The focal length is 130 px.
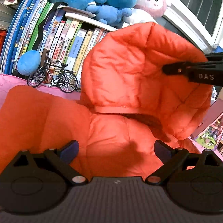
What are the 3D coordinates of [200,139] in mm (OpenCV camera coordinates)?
(402, 130, 469)

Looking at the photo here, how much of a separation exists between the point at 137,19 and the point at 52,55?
0.327m

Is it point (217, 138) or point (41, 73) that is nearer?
point (41, 73)

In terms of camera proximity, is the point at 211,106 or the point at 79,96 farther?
the point at 211,106

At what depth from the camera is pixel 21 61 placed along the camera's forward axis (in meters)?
0.261

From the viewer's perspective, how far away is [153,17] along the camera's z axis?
40.8 centimetres

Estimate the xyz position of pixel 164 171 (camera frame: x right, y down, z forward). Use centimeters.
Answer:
(3.1, 3.6, 6.5)

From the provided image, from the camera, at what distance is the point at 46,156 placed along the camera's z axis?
83 mm

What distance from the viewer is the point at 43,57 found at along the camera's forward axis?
0.327 m

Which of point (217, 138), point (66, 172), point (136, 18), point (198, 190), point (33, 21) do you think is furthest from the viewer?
point (217, 138)

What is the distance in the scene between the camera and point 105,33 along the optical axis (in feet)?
1.183

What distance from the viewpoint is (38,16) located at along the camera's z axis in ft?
0.806

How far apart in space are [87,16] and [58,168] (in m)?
0.412

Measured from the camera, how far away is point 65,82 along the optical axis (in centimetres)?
36.9

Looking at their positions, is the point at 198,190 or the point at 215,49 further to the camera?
the point at 215,49

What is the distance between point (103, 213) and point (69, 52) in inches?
16.61

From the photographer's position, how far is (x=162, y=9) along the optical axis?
0.374 metres

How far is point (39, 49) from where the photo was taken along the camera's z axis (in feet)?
1.025

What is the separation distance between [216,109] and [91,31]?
608 millimetres

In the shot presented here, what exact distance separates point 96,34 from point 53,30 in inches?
5.47

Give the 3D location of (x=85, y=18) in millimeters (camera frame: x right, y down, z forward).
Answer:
(-80, -277, 305)

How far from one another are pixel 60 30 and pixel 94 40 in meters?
0.116

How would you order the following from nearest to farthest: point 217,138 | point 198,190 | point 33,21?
point 198,190, point 33,21, point 217,138
